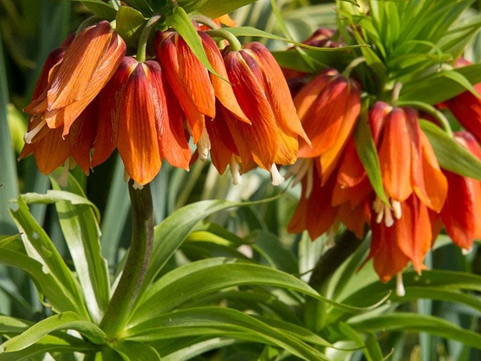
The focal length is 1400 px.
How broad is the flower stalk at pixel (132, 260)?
1 cm
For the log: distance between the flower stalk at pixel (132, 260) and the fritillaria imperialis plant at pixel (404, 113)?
14 cm
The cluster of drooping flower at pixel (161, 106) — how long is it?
11 cm
